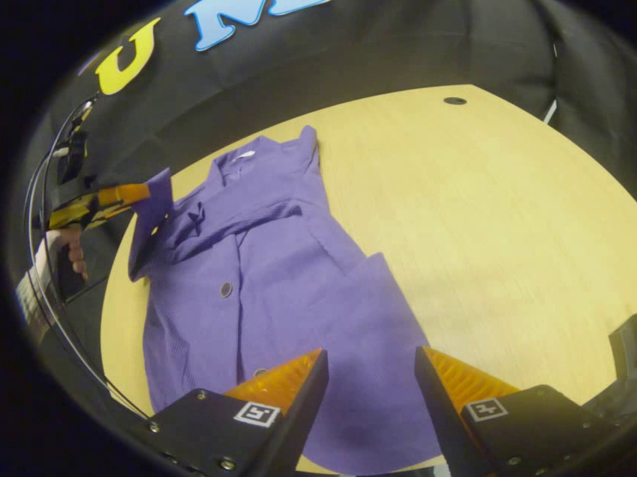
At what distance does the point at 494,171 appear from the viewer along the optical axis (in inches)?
9.91

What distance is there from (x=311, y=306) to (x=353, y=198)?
0.550ft

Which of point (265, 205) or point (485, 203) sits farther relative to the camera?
point (265, 205)

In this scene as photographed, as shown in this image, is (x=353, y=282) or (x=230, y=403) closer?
(x=230, y=403)

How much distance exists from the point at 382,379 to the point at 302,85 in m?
0.68

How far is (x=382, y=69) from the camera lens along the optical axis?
18.33 inches

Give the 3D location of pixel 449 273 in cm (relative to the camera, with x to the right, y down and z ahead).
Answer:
(12.3, 3.8, 20.0)

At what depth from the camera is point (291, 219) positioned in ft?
1.04

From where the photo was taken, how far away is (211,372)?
0.22 meters

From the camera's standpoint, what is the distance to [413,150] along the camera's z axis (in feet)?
1.09

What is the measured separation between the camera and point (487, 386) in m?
0.07

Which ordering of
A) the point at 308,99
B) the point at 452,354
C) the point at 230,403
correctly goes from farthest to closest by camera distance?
the point at 308,99, the point at 452,354, the point at 230,403

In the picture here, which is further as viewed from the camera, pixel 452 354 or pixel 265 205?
pixel 265 205

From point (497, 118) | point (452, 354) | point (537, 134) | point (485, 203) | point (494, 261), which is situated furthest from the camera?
point (497, 118)

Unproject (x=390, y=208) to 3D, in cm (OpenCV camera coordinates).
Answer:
(8.5, -4.2, 27.6)

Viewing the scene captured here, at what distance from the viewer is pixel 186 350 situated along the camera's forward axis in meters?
0.25

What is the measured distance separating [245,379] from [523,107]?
1.02 metres

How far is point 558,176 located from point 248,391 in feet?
1.43

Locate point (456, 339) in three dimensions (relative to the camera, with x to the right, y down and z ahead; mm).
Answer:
(113, 99, 161)

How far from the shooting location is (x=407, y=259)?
0.745 feet

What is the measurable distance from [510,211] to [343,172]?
0.25 metres

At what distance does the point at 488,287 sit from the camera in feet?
0.57

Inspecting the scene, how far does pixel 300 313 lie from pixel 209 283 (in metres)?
0.14
